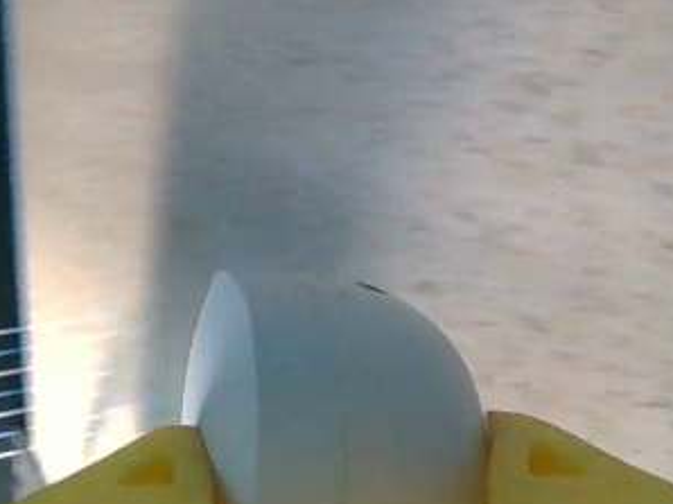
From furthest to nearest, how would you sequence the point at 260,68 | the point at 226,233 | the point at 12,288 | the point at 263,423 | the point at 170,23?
the point at 12,288 > the point at 170,23 > the point at 226,233 > the point at 260,68 > the point at 263,423

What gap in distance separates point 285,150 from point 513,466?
22.9 centimetres

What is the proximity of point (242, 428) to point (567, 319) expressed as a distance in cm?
13.1

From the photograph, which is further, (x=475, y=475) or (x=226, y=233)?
(x=226, y=233)

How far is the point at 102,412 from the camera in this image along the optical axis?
1.771ft

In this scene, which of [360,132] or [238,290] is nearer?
[238,290]

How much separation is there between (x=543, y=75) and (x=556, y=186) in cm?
2.5

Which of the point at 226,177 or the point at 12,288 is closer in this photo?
the point at 226,177

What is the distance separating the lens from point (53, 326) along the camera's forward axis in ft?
2.071

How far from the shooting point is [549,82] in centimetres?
19.2

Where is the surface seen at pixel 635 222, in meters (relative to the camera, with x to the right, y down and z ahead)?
(0.060, -0.006, 0.178)

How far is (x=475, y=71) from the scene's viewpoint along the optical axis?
213mm

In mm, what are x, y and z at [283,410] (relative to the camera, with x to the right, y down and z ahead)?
(-5, 14, 80)

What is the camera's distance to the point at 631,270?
18.1cm

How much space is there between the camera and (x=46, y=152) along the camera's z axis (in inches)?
23.68

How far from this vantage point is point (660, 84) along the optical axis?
16.8 centimetres

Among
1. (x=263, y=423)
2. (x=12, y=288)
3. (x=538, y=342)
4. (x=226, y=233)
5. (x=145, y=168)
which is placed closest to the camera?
(x=263, y=423)

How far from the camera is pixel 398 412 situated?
0.273 feet

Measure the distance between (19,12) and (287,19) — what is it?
0.413 metres

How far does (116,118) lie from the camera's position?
46.0 centimetres

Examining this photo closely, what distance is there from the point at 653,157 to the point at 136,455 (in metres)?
0.125

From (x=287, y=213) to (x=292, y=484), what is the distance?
0.231 metres

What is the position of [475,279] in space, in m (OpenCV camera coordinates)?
(0.035, 0.006, 0.225)
